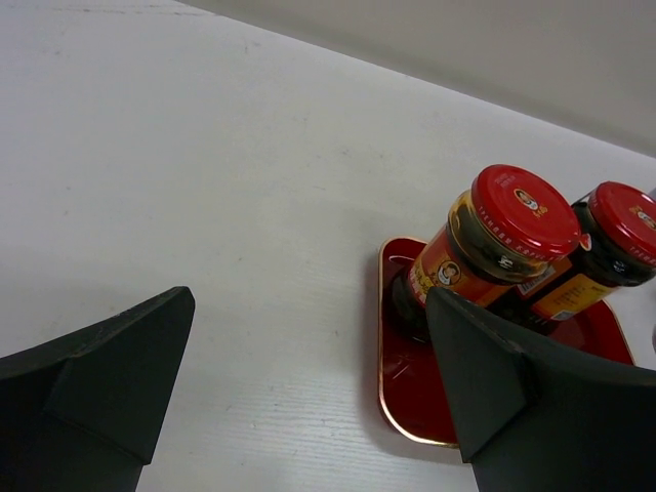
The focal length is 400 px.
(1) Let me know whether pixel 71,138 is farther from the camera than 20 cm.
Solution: Yes.
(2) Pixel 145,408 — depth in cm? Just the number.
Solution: 11.0
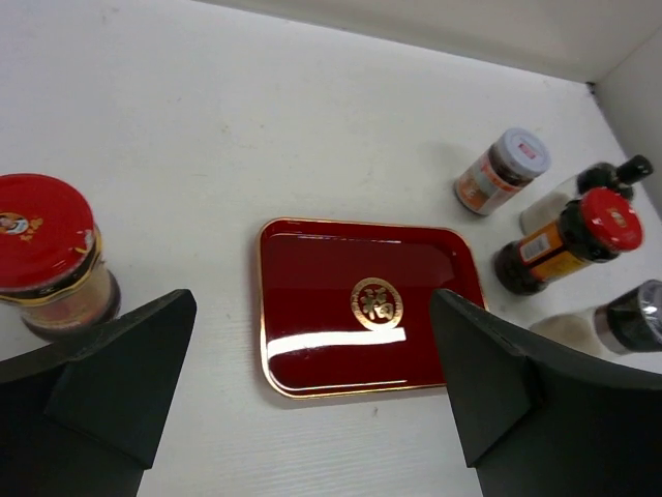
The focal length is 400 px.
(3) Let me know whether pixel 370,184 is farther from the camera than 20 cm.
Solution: Yes.
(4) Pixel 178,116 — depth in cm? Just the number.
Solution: 42.8
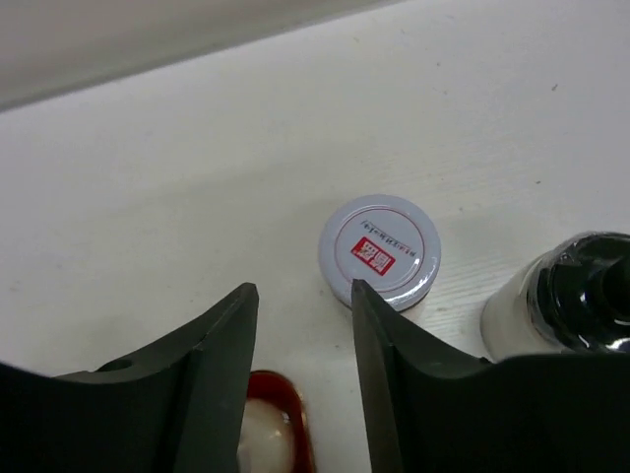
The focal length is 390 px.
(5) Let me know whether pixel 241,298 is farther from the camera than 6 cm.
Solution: Yes.
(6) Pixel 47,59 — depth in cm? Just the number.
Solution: 40.8
